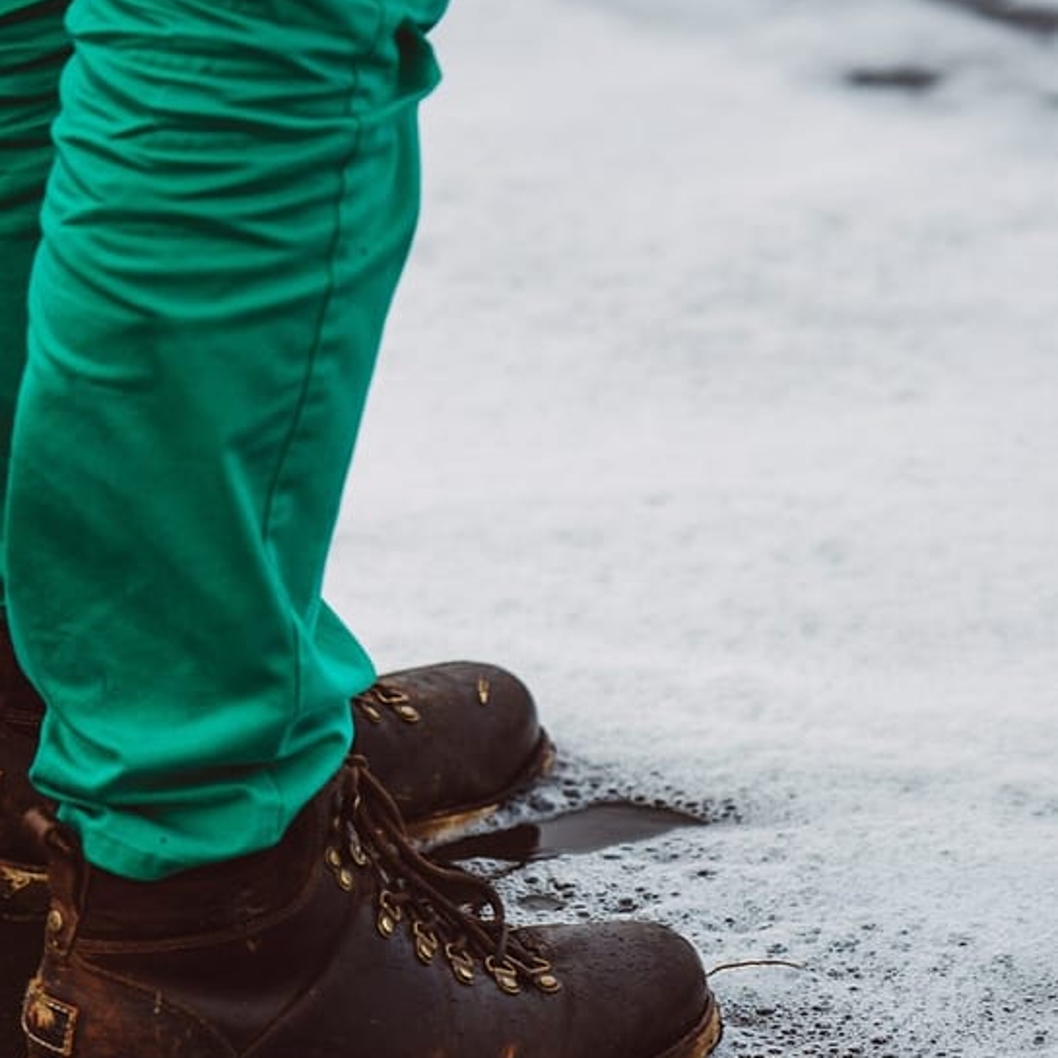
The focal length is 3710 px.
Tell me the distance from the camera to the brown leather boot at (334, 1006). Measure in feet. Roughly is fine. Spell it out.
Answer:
five feet
